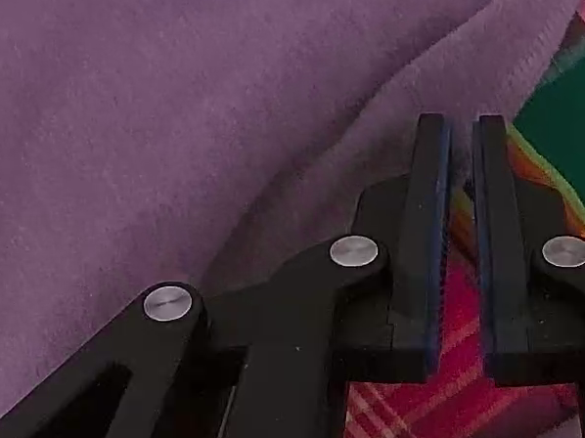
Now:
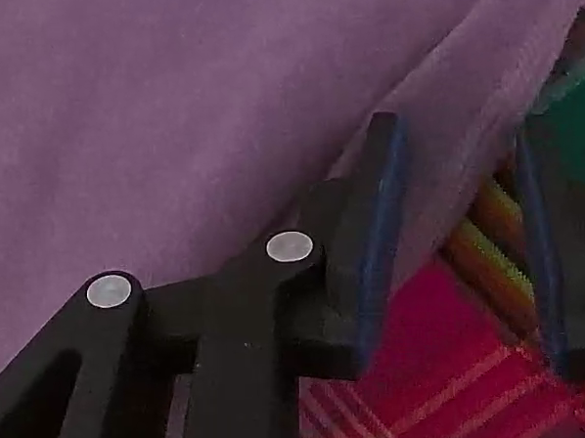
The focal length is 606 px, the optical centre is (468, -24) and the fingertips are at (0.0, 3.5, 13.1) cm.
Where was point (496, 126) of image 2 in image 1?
[506, 107]
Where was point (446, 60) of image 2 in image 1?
[468, 41]
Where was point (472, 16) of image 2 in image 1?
[494, 3]
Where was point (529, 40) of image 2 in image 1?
[543, 33]
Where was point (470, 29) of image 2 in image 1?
[491, 15]
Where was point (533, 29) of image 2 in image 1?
[547, 23]
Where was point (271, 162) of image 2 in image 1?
[286, 126]
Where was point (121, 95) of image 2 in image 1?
[119, 33]
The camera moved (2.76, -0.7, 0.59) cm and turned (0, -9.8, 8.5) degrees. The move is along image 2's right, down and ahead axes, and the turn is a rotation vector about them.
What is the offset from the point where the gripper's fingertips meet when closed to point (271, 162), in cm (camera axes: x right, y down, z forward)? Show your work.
Match in image 1: (286, 126)
Lens distortion: large, but it has little effect on this depth
Corrected for the turn = (286, 126) rotated by (0, 9.8, -8.5) degrees = (417, 138)
Parallax in x = 417 − 271 = 146 px
Pixels from centre = 417 − 468 = -51 px
Depth = (focal length × move right − pixels from centre × move ahead) / parallax = (606 × 2.76 − (-51) × 0.59) / 146 = (1672.56 − (-30.09)) / 146 = 1702.65 / 146 = 11.7 cm
Right of the camera ≈ -4.1 cm
Down from the camera ≈ 3.8 cm
From the fingertips = (right, down, depth) − fingertips = (-4.1, 3.8, 11.7) − (0.0, 3.5, 13.1) = (-4.1, 0.3, -1.4) cm
Is that point where the fingertips would close? maybe
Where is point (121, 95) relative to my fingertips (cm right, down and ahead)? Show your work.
Match in image 1: (119, 33)
Lens distortion: large, but it has little effect on this depth
Corrected for the turn = (119, 33) rotated by (0, 9.8, -8.5) degrees = (256, 68)
Parallax in x = 256 − 121 = 135 px
Pixels from centre = 256 − 468 = -212 px
Depth = (focal length × move right − pixels from centre × move ahead) / parallax = (606 × 2.76 − (-212) × 0.59) / 135 = (1672.56 − (-125.08)) / 135 = 1797.64 / 135 = 13.3 cm
Right of the camera ≈ -8.8 cm
Down from the camera ≈ 3.0 cm
From the fingertips = (right, down, depth) − fingertips = (-8.8, 3.0, 13.3) − (0.0, 3.5, 13.1) = (-8.8, -0.5, 0.2) cm
Is that point where the fingertips would close? no
